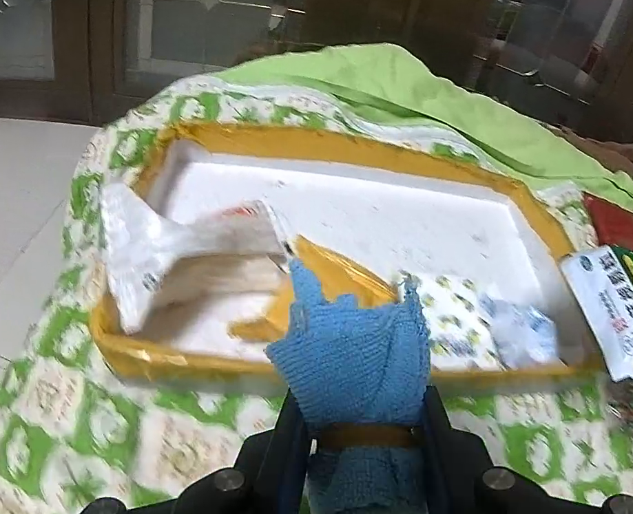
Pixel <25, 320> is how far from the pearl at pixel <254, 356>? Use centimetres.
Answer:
Not in this picture.
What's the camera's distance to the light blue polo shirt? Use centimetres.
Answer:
Not found.
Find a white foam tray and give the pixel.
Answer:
<366, 210>
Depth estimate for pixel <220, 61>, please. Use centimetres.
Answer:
105.2
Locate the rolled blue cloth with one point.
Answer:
<357, 362>
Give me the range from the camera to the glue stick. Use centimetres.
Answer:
No glue stick in view.
